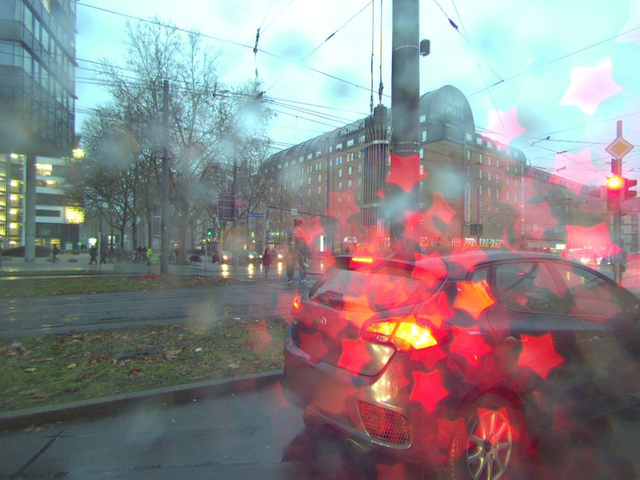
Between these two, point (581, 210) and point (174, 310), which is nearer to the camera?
point (174, 310)

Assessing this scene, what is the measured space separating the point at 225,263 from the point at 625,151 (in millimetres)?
32563

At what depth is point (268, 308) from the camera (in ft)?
34.4

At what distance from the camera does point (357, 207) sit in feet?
21.2

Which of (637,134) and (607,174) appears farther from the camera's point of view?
(607,174)

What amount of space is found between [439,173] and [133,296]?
6255cm

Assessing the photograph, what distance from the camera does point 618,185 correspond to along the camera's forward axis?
2885 centimetres

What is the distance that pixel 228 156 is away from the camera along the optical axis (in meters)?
39.6

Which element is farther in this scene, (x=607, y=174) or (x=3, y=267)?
(x=607, y=174)

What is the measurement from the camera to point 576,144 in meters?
10.8

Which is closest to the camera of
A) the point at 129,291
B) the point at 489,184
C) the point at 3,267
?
the point at 129,291

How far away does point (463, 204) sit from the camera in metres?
70.9

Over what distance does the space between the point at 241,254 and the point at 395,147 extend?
3324 cm

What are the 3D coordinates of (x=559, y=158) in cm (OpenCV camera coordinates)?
(629, -206, 1097)

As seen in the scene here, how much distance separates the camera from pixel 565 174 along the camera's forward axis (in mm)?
10992

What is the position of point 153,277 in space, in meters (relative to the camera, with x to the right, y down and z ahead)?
(-7.65, 1.65, 18.34)

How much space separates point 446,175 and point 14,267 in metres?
60.1

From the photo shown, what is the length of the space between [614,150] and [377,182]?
7815 mm

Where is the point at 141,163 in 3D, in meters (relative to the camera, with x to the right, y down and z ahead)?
(-15.82, -6.53, 35.32)

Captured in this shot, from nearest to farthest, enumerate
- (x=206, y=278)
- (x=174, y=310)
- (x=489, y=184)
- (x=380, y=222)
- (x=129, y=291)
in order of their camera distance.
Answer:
(x=380, y=222) < (x=174, y=310) < (x=129, y=291) < (x=206, y=278) < (x=489, y=184)

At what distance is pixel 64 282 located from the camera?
1559 cm

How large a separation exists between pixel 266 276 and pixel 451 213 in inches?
2134

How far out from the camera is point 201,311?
9.79m
